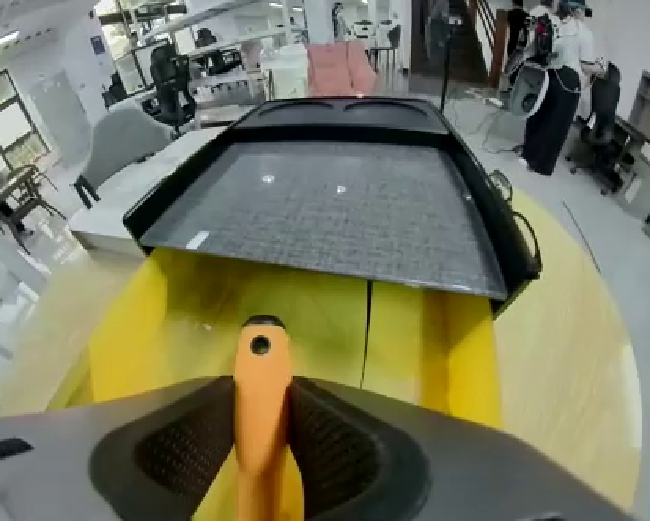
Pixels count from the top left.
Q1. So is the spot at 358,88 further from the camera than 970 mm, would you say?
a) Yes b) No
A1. a) Yes

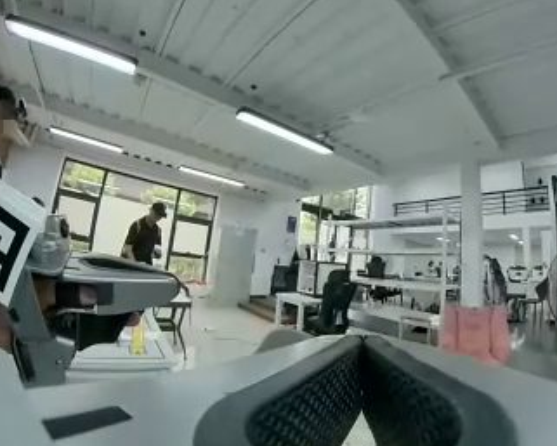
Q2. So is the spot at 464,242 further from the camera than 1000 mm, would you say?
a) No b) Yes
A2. b) Yes

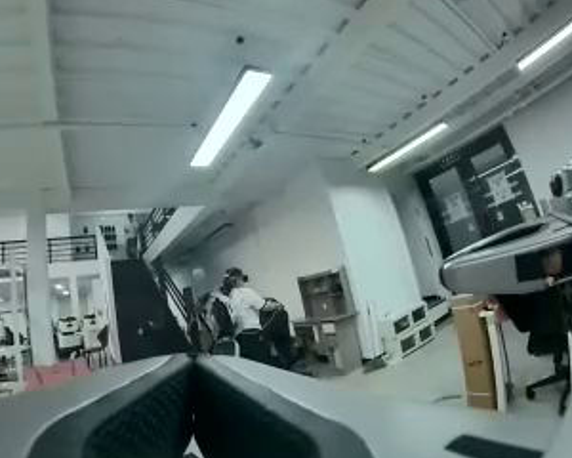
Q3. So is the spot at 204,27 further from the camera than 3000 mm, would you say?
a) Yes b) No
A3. b) No

